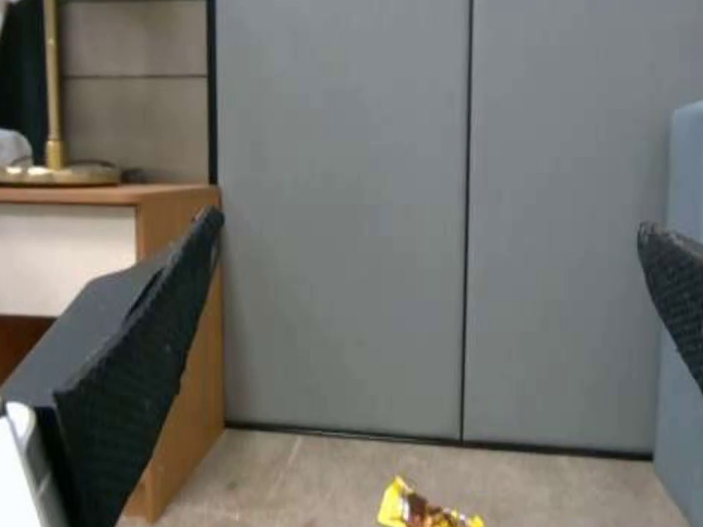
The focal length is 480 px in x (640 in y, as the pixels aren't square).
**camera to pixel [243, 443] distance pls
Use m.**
1.089m

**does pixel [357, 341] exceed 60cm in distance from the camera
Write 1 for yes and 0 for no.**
1

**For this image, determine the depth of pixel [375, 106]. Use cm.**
100.1cm

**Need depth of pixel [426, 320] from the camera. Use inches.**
40.7in

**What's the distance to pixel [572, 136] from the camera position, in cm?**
92.9cm

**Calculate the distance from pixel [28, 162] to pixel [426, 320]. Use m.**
0.875m

